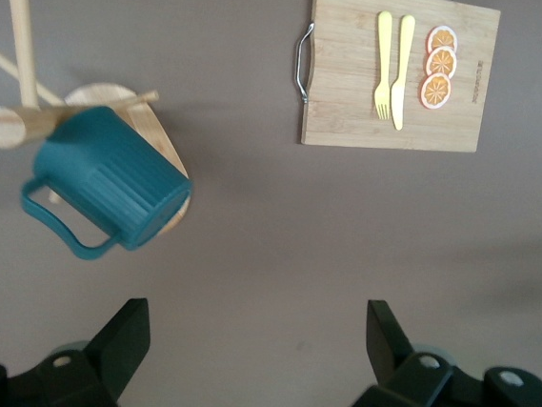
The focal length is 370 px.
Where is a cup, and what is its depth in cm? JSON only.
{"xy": [94, 159], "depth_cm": 27.2}
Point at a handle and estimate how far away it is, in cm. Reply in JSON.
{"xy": [84, 252], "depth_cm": 27.8}
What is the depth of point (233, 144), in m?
0.547
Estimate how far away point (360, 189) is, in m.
0.623
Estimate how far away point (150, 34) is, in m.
0.486
